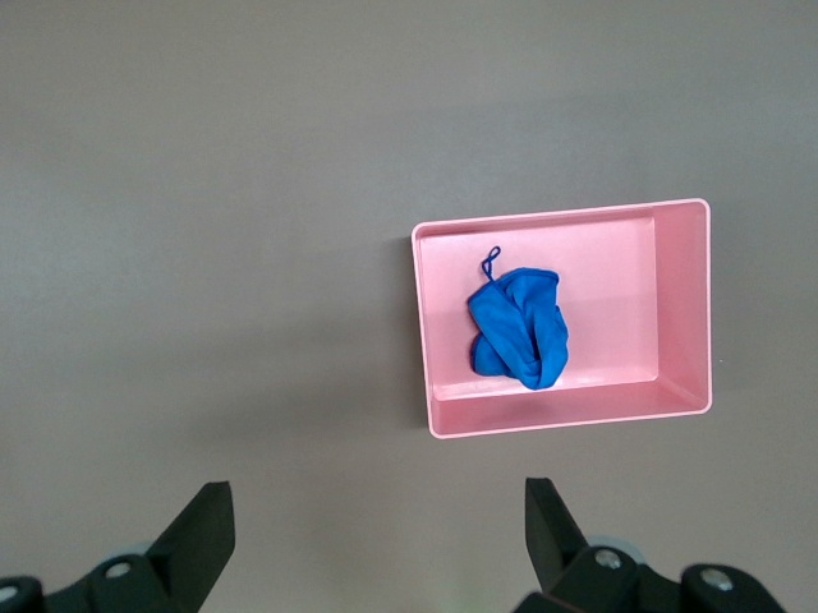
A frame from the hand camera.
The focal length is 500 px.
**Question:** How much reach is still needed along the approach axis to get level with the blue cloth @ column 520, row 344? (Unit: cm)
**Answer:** 42 centimetres.

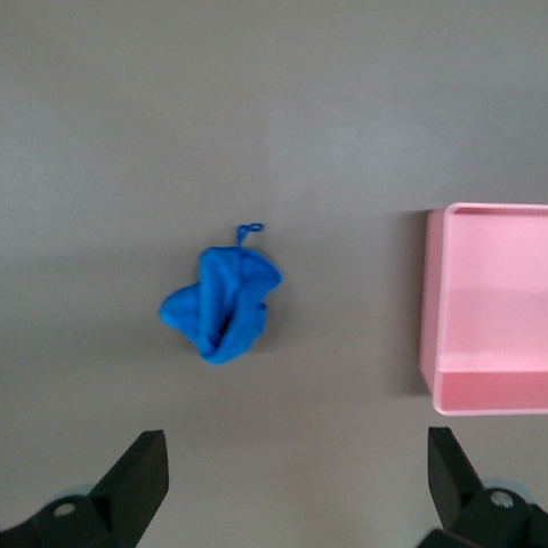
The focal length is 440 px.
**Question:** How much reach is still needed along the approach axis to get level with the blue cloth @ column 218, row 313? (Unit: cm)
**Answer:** 36 centimetres.

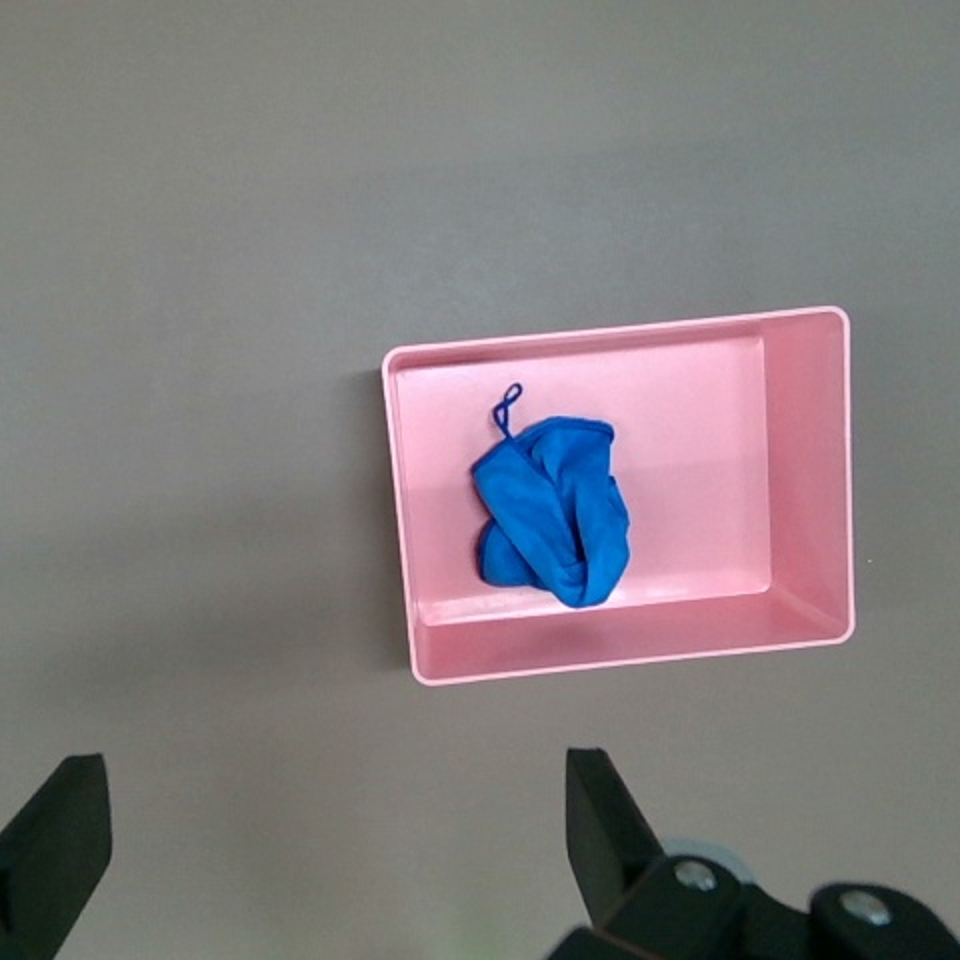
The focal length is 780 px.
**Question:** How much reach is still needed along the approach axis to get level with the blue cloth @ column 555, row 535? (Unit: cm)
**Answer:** 42 centimetres.

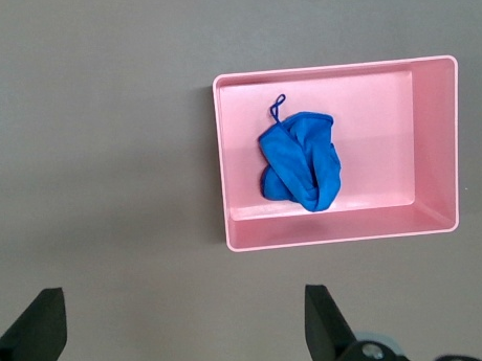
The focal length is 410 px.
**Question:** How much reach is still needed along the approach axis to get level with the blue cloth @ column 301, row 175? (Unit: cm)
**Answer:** 42 centimetres.

